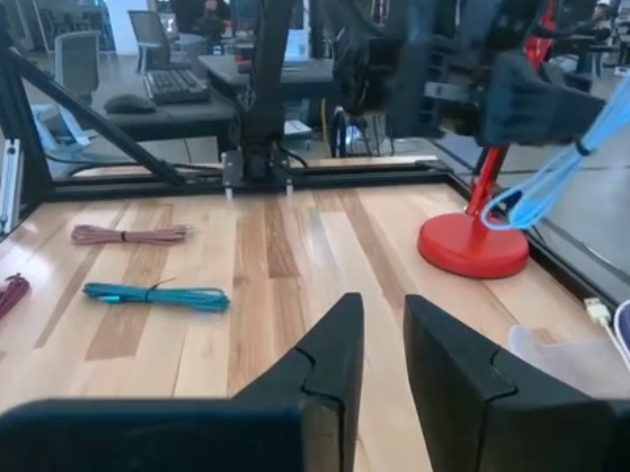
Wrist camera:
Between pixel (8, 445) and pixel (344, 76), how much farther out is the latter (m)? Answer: 0.366 m
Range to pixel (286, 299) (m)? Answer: 0.487 m
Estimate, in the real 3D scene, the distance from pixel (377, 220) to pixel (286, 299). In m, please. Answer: 0.241 m
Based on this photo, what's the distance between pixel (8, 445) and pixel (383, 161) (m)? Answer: 0.873 m
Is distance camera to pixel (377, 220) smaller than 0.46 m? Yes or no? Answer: no
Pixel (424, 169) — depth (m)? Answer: 0.847 m
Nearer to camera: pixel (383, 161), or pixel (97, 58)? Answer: pixel (383, 161)
